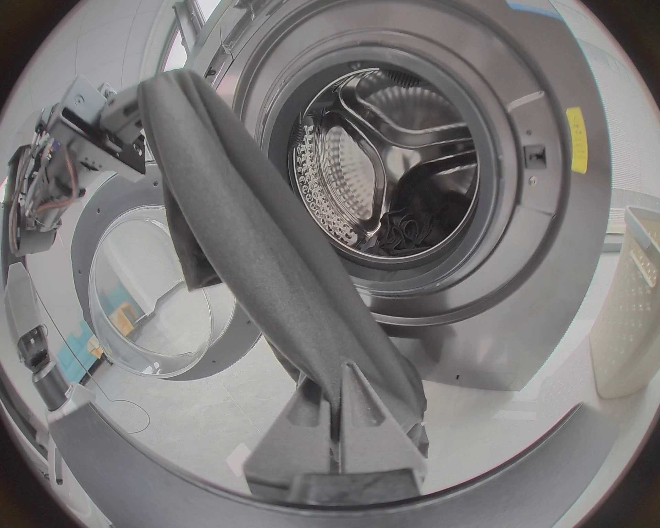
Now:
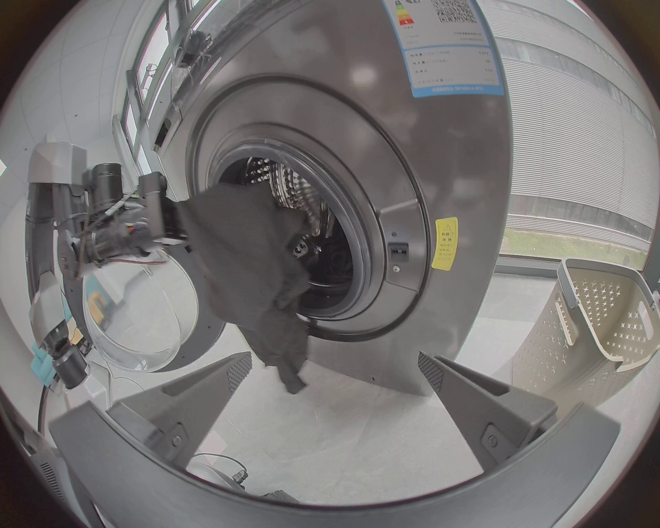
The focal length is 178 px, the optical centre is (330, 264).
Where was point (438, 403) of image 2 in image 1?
[526, 395]
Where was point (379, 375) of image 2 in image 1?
[468, 370]
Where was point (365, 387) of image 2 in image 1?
[442, 391]
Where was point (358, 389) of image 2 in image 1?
[434, 394]
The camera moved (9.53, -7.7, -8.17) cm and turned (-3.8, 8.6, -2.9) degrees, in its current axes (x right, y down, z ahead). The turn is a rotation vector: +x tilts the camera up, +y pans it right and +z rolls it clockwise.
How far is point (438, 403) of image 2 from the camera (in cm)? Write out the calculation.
Match in image 1: (526, 395)
Lens distortion: too large to triangulate
Depth by eye ≈ 36.0 cm
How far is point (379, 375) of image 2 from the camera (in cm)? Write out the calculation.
Match in image 1: (468, 370)
Lens distortion: too large to triangulate
Depth by eye ≈ 39.6 cm
